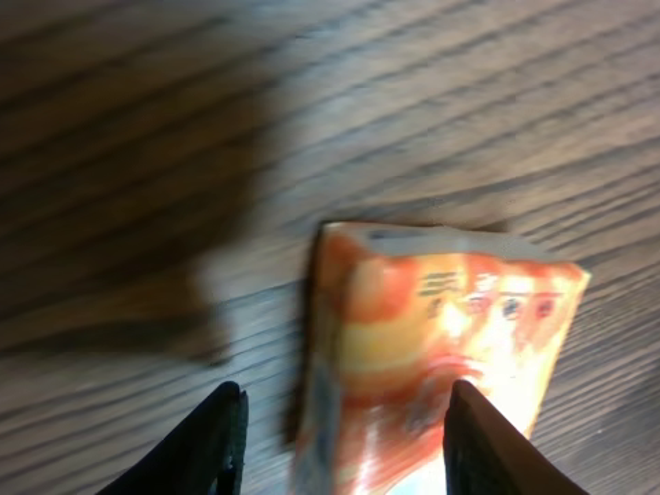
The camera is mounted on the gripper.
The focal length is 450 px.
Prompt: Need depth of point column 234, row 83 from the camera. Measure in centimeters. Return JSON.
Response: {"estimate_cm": 8.4}

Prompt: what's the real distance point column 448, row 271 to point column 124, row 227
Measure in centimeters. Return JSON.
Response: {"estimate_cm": 6.3}

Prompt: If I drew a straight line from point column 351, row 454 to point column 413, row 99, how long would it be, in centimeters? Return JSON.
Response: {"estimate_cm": 7.6}

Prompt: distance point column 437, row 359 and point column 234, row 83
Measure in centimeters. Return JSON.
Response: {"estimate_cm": 6.6}

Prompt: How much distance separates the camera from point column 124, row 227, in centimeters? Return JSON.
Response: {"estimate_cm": 8.8}

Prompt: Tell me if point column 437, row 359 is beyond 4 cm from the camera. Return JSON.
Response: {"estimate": true}

